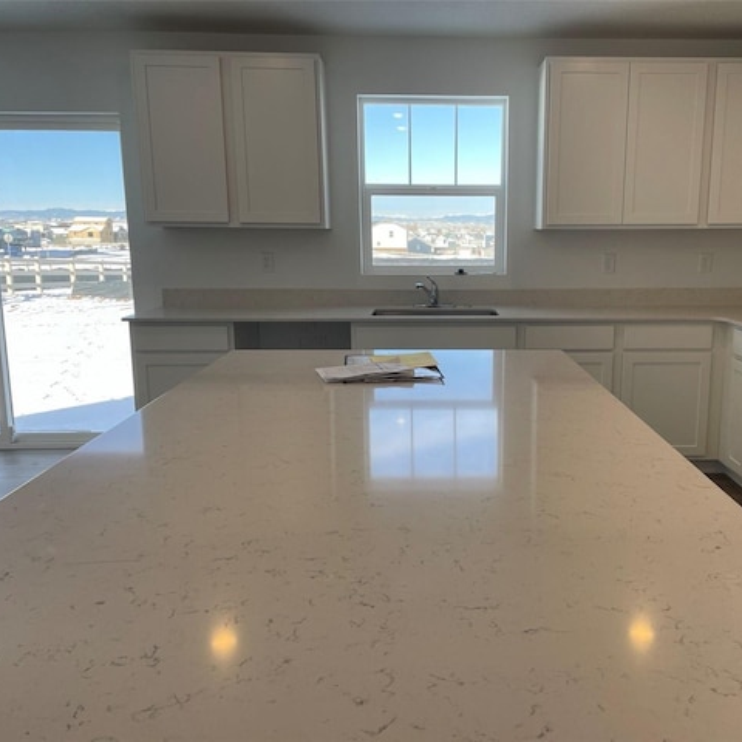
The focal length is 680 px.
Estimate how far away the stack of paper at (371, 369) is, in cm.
201.2
